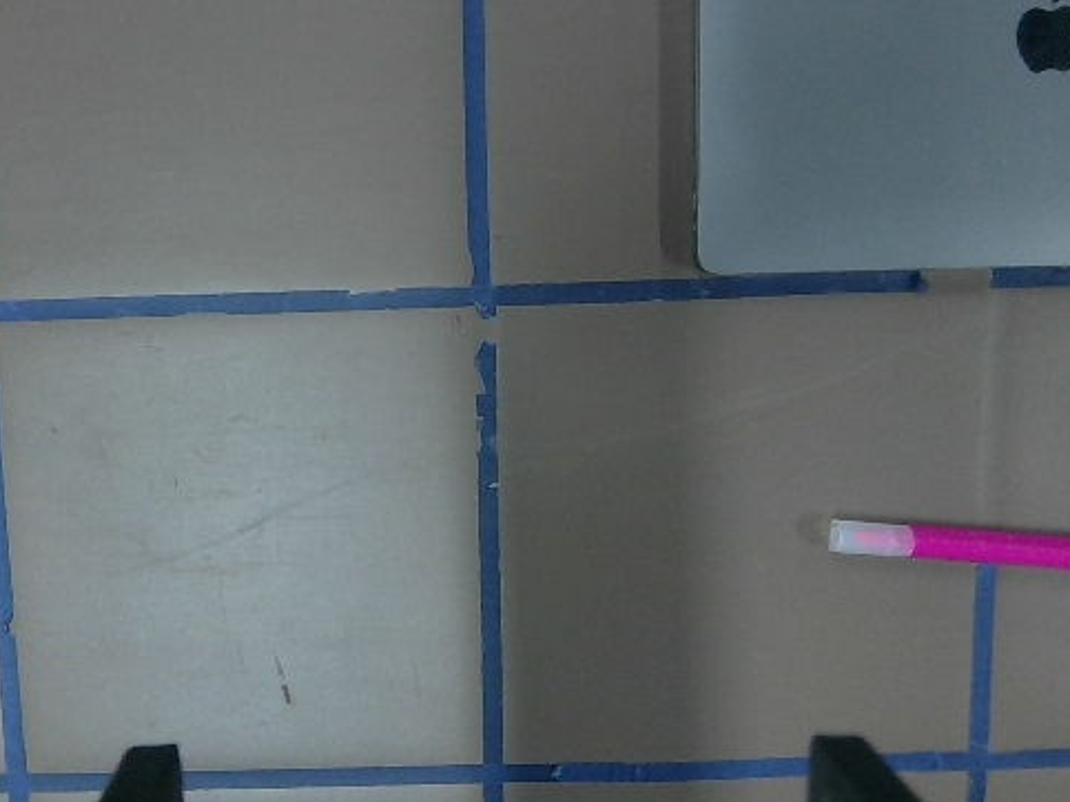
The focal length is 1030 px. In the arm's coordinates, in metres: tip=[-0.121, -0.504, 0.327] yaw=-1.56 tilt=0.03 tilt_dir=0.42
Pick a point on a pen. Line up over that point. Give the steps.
Pen: pixel (869, 539)
Spot straight below the gripper: (448, 451)
Error right in the picture ≈ 0.200 m
Error up in the picture ≈ -0.046 m
Picture right, in the arm's axes = (cos(yaw), sin(yaw)) = (cos(-1.56), sin(-1.56)) = (0.011, -1.000)
Picture up, in the arm's axes = (-sin(yaw), cos(yaw)) = (1.000, 0.011)
Move = error right × picture right + error up × picture up = 0.200 × (0.011, -1.000) + (-0.046) × (1.000, 0.011) = (-0.044, -0.201) m
Goal = tip + move = (-0.121, -0.504) + (-0.044, -0.201) = (-0.165, -0.705) m
Length of the move = √((-0.044)² + (-0.201)²) = 0.206 m
Lined up before the move (within 0.02 m)? 0.206 ≥ 0.02, so no
